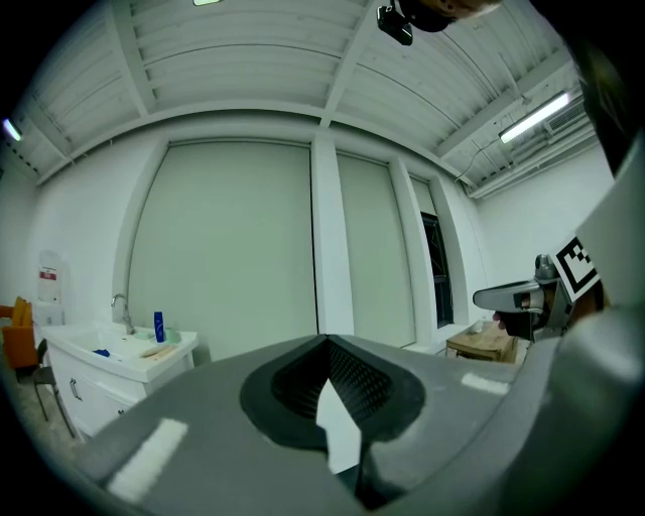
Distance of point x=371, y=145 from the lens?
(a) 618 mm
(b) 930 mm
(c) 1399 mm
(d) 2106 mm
(c) 1399 mm
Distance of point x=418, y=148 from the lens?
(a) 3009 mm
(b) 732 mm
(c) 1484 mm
(c) 1484 mm
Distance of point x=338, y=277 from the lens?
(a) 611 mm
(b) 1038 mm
(b) 1038 mm
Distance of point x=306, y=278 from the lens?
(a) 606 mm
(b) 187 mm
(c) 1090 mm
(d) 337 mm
(c) 1090 mm
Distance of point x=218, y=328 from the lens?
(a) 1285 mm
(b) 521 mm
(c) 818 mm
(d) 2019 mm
(c) 818 mm
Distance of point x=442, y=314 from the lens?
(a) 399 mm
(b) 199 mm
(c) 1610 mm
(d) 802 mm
(c) 1610 mm
